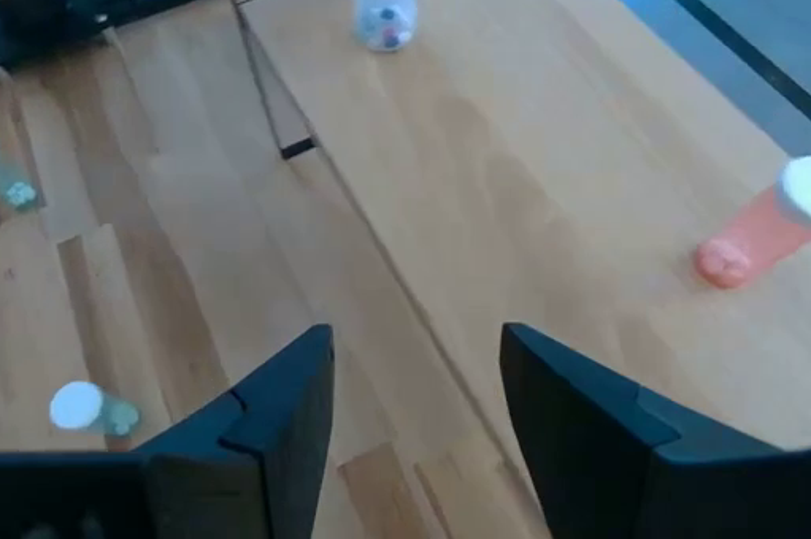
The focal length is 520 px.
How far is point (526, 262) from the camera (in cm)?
22.7
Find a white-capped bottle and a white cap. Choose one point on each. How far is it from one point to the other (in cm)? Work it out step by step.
White-capped bottle: at (378, 30), depth ≈ 27.5 cm
White cap: at (75, 406), depth ≈ 28.9 cm
Offset across the image ≈ 26.8 cm
Depth offset = 28.9 - 27.5 = 1.4 cm
Distance = sqrt(offset across the image^2 + depth offset^2) = sqrt(26.8^2 + 1.4^2) = 26.8 cm
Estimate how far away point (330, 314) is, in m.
0.376
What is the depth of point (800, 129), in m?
1.480
